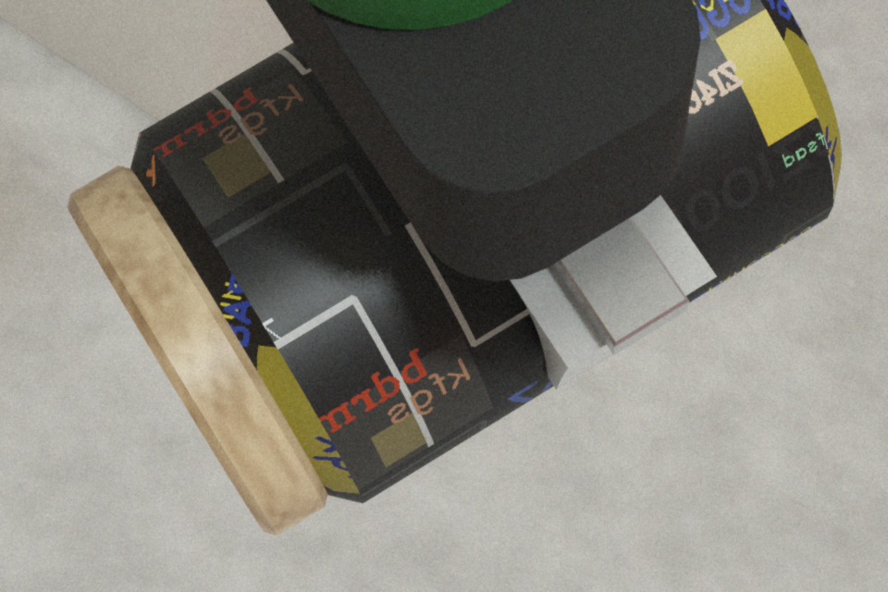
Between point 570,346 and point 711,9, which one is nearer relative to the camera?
point 570,346

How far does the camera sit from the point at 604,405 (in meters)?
1.878

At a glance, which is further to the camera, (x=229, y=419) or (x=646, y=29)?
(x=229, y=419)

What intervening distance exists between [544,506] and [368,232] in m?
1.403

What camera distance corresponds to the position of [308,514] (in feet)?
1.444

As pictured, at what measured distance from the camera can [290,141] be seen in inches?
16.31

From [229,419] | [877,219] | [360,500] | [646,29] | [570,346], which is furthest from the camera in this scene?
[877,219]

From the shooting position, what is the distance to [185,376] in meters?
0.407

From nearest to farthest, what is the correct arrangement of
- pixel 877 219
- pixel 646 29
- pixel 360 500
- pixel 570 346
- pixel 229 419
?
pixel 646 29 → pixel 570 346 → pixel 229 419 → pixel 360 500 → pixel 877 219

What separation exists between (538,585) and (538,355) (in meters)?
1.335

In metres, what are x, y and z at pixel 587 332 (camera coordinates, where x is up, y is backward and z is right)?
(-0.006, -0.347, 0.023)

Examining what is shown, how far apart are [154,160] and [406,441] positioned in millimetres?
73

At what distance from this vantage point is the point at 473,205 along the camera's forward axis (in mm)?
310

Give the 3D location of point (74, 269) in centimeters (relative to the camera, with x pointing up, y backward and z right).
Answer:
(2.2, -184.4, -30.9)

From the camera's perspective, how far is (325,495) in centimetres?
43.8

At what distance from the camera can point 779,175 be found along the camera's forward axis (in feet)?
1.404

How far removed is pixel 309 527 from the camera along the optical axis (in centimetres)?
173.1

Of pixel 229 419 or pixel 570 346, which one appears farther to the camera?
pixel 229 419

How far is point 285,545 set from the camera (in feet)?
5.630

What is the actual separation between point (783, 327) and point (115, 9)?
0.655 m

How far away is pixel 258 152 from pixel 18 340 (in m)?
1.405

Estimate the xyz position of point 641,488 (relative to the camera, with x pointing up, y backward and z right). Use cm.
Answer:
(-16.0, -182.9, 16.4)
